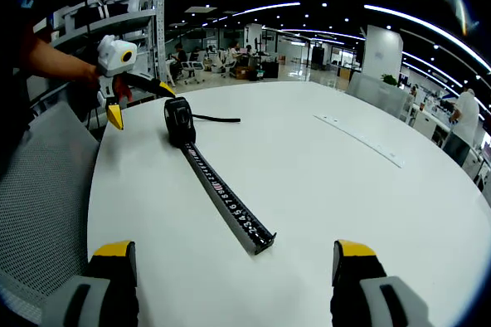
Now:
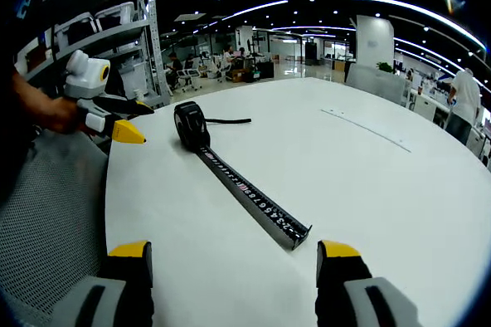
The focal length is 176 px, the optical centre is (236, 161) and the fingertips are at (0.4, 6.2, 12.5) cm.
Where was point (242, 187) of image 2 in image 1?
[217, 186]
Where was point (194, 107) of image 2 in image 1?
[183, 103]
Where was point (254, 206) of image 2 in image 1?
[224, 207]
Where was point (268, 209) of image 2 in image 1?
[237, 211]
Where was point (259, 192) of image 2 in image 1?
[231, 194]
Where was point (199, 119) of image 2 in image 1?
[186, 115]
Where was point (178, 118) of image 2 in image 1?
[167, 112]
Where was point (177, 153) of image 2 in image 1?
[164, 147]
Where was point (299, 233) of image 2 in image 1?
[263, 239]
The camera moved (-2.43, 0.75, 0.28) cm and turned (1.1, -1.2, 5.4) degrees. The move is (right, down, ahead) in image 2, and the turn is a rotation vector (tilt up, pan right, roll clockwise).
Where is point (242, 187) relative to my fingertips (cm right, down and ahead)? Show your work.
Same point in image 1: (217, 186)
Lens distortion: small
Corrected for the turn = (217, 186) rotated by (-1.1, 1.2, -5.4) degrees = (223, 191)
Shift in x = 223 - 242 = -19 px
Pixels from centre = 223 - 236 = -13 px
Depth = (focal length * move right - pixels from centre * move ahead) / shift = (176 * (-2.43) - (-13) * 0.28) / (-19) = (-427.68 - (-3.64)) / (-19) = -424.04 / (-19) = 22.3 cm
Right of the camera = (x - centre x) * depth / focal length = (242 - 236) * 22.3 / 176 = 0.8 cm
Down from the camera = (y - centre y) * depth / focal length = (187 - 161) * 22.3 / 176 = 3.3 cm
From the fingertips = (right, down, depth) - fingertips = (0.8, 3.3, 22.3) - (0.4, 6.2, 12.5) = (0.4, -2.9, 9.8) cm
Between the fingers? no
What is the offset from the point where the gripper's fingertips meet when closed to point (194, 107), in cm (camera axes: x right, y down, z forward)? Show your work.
Same point in image 1: (183, 103)
Lens distortion: too large to triangulate
Estimated depth ≈ 30.6 cm
Right of the camera ≈ -7.7 cm
Down from the camera ≈ -9.9 cm
From the fingertips = (right, down, depth) - fingertips = (-7.7, -9.9, 30.6) - (0.4, 6.2, 12.5) = (-8.1, -16.1, 18.1) cm
Between the fingers? no
